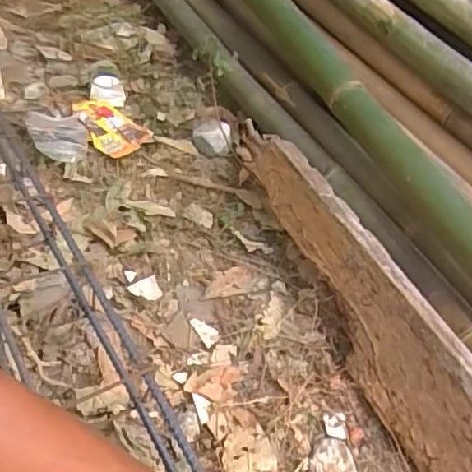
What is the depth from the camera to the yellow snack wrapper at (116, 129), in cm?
116.8
